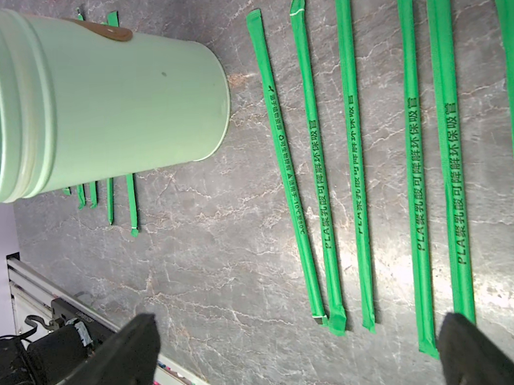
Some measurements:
Ignoring sideways offset, the mint-green cup is ahead of the fingertips along the approach axis by eleven centimetres.
The lateral correction needed for the mint-green cup is to the left.
